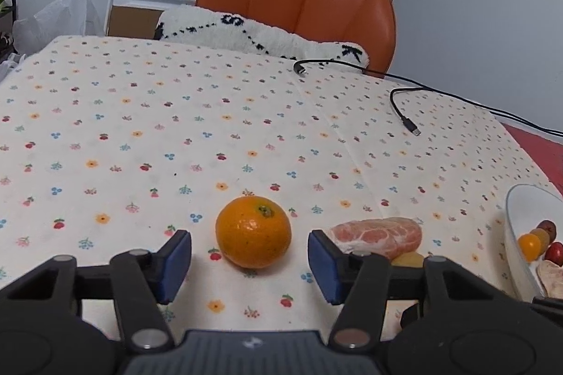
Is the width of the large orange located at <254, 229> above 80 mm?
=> nope
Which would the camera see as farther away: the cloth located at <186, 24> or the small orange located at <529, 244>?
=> the cloth
